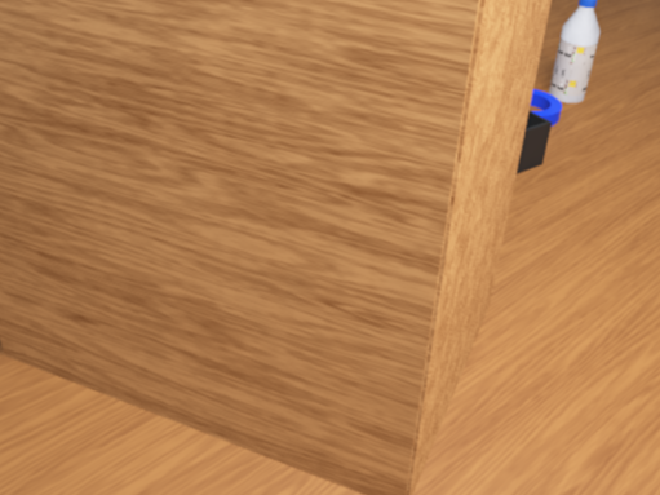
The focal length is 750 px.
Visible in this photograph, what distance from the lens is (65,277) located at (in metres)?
0.693

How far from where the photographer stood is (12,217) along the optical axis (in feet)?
2.223

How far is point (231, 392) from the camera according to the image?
68.4cm

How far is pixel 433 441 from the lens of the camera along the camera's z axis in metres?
0.727

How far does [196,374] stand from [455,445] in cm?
25.7

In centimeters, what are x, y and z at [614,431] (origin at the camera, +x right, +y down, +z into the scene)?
(28.5, 18.3, 75.3)

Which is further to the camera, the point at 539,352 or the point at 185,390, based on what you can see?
the point at 539,352

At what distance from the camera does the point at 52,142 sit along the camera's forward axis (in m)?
0.604

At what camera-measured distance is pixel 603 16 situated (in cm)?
178.0

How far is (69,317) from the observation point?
0.725 m

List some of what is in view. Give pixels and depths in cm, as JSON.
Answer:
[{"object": "bottle", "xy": [576, 53], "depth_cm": 131.9}]

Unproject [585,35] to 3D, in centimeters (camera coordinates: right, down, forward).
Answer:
(44.9, -37.2, 129.7)

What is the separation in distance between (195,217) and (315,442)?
233mm

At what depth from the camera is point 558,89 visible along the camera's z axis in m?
1.370

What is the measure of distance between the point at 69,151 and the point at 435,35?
323 mm

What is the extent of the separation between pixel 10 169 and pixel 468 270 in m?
0.396
